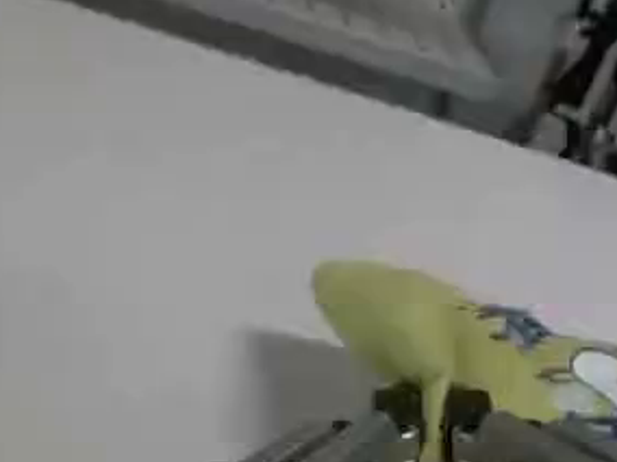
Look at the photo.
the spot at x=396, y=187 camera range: 0.450 m.
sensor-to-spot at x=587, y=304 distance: 0.391 m.
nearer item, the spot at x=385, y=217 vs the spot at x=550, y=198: The spot at x=385, y=217.
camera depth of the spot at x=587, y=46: 1.236 m.
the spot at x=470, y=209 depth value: 0.456 m.
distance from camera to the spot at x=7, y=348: 0.245 m.
